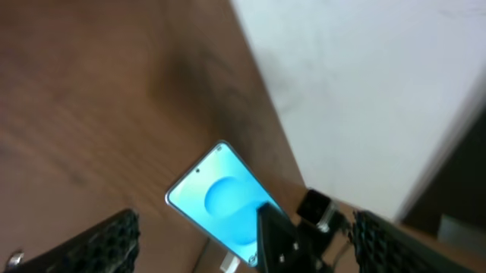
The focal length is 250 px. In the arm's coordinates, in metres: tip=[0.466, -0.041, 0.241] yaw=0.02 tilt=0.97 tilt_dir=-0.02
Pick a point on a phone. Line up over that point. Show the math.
Phone: at (218, 194)
Spot straight below the gripper: (16, 98)
Offset right in the picture ≈ 0.072 m
Offset up in the picture ≈ -0.074 m
Picture right, in the arm's axes = (cos(yaw), sin(yaw)) = (cos(0.02), sin(0.02)) = (1.000, 0.020)
Picture up, in the arm's axes = (-sin(yaw), cos(yaw)) = (-0.020, 1.000)
Move = offset right × picture right + offset up × picture up = 0.072 × (1.000, 0.020) + (-0.074) × (-0.020, 1.000) = (0.073, -0.073) m
Target = tip + move = (0.466, -0.041) + (0.073, -0.073) = (0.539, -0.114) m
Distance to move = √(0.073² + (-0.073)²) = 0.103 m
Lined up already (within 0.02 m)? 0.103 ≥ 0.02, so no
